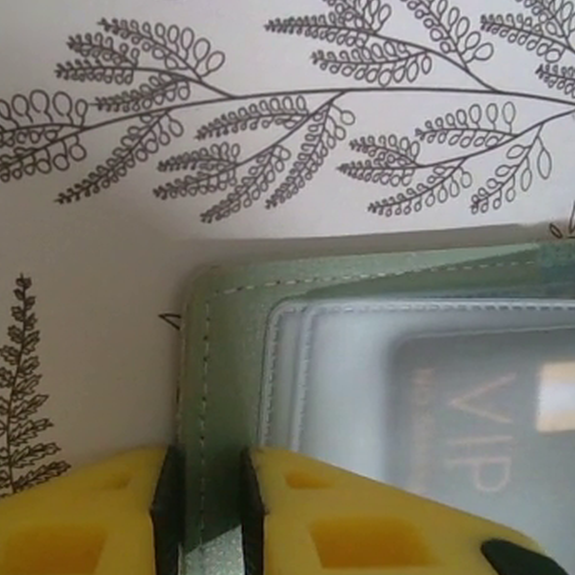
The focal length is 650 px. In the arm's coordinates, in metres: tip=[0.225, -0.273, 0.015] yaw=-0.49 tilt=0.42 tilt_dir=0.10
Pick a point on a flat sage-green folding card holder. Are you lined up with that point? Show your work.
Flat sage-green folding card holder: at (219, 337)
Spot straight below the gripper: (209, 475)
Offset right in the picture ≈ 0.001 m
Offset up in the picture ≈ 0.021 m
Picture right, in the arm's axes = (cos(yaw), sin(yaw)) = (cos(-0.49), sin(-0.49)) = (0.882, -0.471)
Picture up, in the arm's axes = (-sin(yaw), cos(yaw)) = (0.471, 0.882)
Move = offset right * picture right + offset up * picture up = 0.001 * (0.882, -0.471) + 0.021 * (0.471, 0.882) = (0.011, 0.018) m
Target = tip + move = (0.225, -0.273) + (0.011, 0.018) = (0.236, -0.255) m
Distance to move = sqrt(0.011^2 + 0.018^2) = 0.021 m
Lined up (within 0.02 m)? 0.021 >= 0.02, so no
